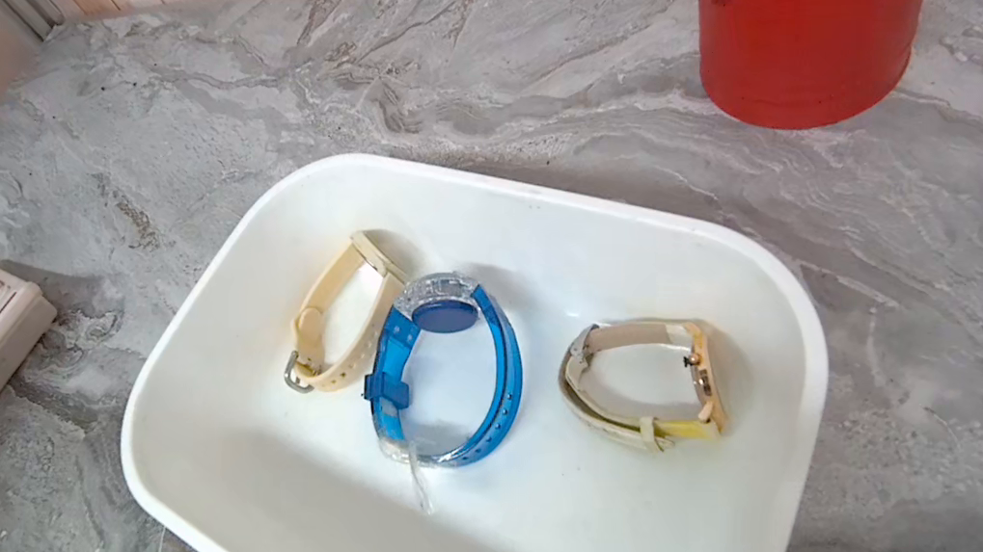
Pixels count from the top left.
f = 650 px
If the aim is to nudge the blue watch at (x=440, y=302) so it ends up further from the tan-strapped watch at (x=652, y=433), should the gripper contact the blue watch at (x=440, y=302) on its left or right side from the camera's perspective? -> right
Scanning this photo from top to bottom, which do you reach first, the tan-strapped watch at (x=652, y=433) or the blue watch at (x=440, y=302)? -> the blue watch
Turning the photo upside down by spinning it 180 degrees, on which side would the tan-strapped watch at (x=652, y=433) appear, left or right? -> left
